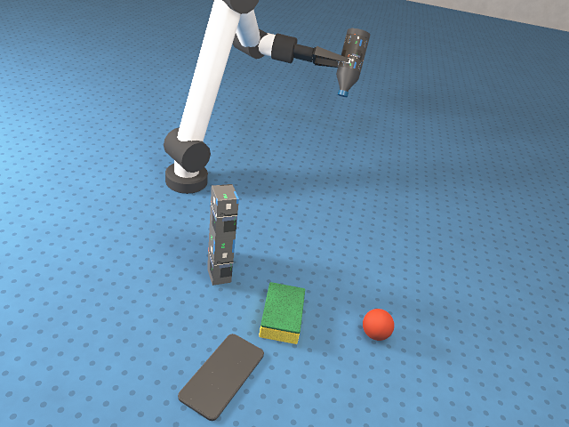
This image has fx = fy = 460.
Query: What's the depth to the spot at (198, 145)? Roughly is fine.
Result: approximately 43 inches
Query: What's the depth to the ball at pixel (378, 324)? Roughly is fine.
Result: approximately 32 inches
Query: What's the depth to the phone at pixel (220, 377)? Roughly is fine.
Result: approximately 29 inches
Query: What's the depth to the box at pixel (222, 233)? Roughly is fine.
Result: approximately 33 inches
